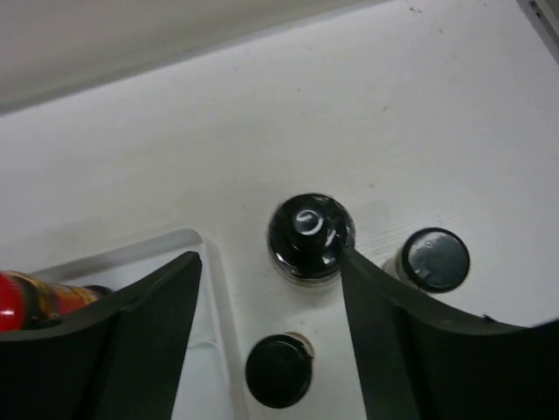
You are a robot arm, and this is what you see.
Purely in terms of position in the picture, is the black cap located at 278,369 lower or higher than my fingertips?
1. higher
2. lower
2
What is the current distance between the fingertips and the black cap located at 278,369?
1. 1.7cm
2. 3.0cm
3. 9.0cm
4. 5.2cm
3
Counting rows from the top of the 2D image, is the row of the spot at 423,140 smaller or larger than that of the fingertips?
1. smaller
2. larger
1
